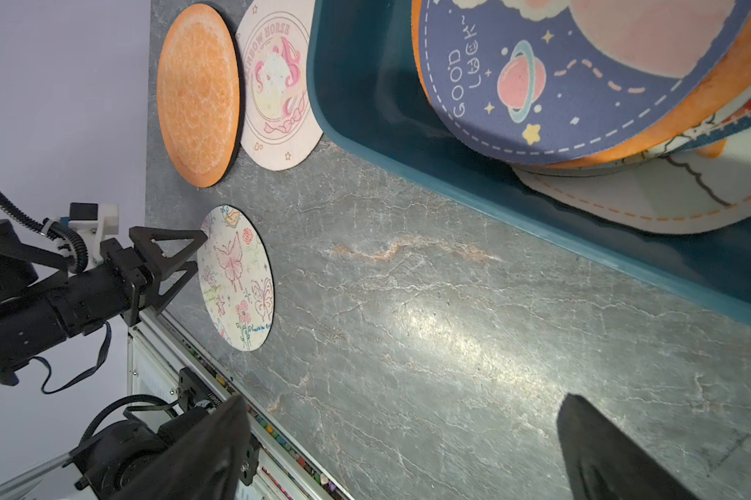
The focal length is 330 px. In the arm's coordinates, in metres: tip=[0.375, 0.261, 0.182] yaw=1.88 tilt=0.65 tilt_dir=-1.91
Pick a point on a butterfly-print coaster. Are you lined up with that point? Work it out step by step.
Butterfly-print coaster: pixel (237, 287)
Going straight down, the gripper lands at: (523, 289)
Gap right in the picture ~ -0.360 m
Gap up in the picture ~ -0.049 m
Picture right, in the arm's axes = (cos(yaw), sin(yaw)) = (cos(1.88), sin(1.88)) = (-0.304, 0.953)
Picture up, in the arm's axes = (-sin(yaw), cos(yaw)) = (-0.953, -0.304)
Move = gap right * picture right + gap up * picture up = -0.360 * (-0.304, 0.953) + (-0.049) * (-0.953, -0.304) = (0.156, -0.328) m
Goal = tip + move = (0.375, 0.261) + (0.156, -0.328) = (0.531, -0.067) m
Distance to move = sqrt(0.156**2 + (-0.328)**2) = 0.363 m
Lined up (within 0.02 m)? 0.363 >= 0.02, so no
